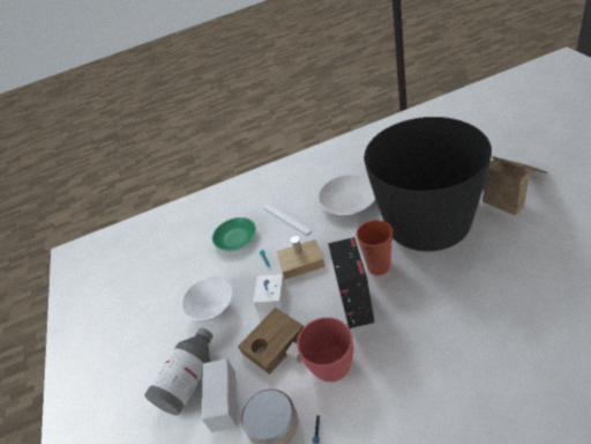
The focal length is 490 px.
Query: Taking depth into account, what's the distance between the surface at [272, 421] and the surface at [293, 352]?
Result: ~12.7 cm.
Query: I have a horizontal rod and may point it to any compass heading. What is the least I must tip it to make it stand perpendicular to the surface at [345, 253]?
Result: ~90°.
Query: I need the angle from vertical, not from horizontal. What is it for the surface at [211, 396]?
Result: ~90°.
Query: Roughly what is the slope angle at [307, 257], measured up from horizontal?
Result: ~2°.
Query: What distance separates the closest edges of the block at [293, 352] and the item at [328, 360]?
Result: ~1.2 cm.
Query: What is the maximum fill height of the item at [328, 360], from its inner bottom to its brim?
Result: ~6.9 cm.
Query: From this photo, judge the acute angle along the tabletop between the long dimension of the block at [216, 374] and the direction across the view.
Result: ~83°.
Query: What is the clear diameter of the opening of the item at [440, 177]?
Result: ~21.9 cm.
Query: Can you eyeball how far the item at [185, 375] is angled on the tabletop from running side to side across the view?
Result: ~66°.
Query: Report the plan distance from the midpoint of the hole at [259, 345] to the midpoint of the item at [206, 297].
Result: ~15.2 cm.
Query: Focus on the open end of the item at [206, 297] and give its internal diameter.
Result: ~9.8 cm.
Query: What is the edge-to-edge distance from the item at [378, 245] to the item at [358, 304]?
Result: ~1.8 cm.
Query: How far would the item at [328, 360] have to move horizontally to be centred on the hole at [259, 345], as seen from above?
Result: ~12.7 cm.
